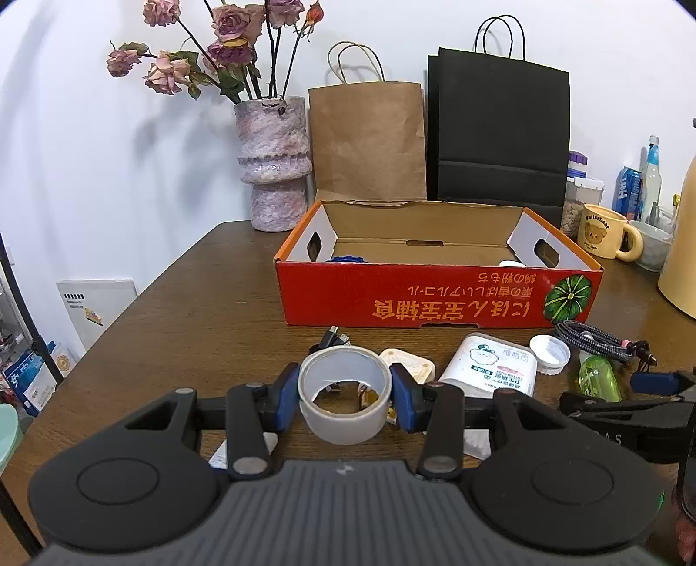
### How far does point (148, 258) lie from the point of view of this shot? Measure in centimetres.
76.1 centimetres

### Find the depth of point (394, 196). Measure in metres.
0.562 metres

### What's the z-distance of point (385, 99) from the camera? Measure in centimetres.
49.9 centimetres

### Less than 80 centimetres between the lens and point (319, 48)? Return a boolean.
true

